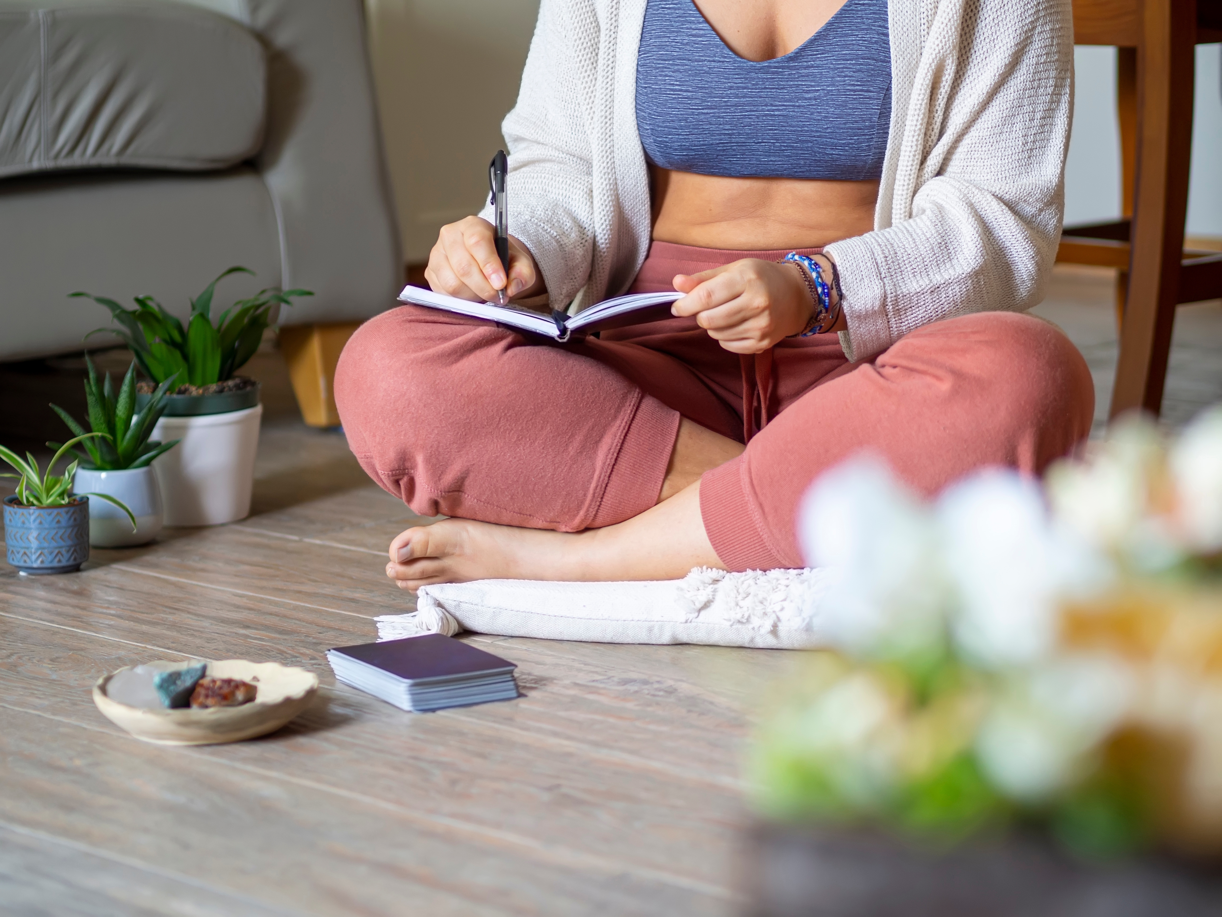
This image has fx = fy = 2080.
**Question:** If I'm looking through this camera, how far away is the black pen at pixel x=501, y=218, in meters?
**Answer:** The black pen at pixel x=501, y=218 sits about 1.823 m away.

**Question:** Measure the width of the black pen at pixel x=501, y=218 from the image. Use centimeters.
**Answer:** Best guess: 1.1 cm.

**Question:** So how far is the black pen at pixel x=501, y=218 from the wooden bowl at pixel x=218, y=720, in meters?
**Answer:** It's about 0.541 m.

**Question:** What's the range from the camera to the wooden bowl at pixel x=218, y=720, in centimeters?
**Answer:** Roughly 151.6 cm.

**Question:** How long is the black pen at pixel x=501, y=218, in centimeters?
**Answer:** Around 13.4 cm long.

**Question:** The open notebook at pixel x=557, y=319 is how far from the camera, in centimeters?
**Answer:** The open notebook at pixel x=557, y=319 sits about 175.1 cm away.

